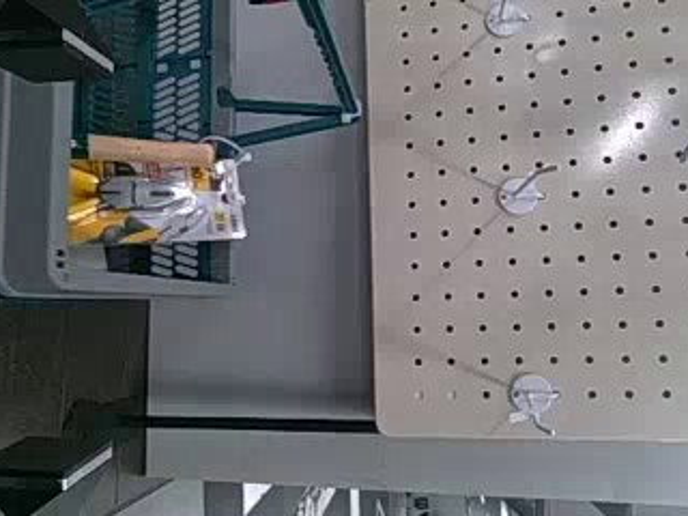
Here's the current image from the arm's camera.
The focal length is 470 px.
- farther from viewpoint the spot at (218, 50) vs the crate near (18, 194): the spot at (218, 50)
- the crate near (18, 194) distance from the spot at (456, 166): 34.3 cm
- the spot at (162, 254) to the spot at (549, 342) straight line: 34.6 cm
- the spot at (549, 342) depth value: 39.8 cm
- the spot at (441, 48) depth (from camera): 45.0 cm
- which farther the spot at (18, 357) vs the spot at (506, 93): the spot at (506, 93)
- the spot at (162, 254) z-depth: 41.1 cm
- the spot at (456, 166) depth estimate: 43.3 cm
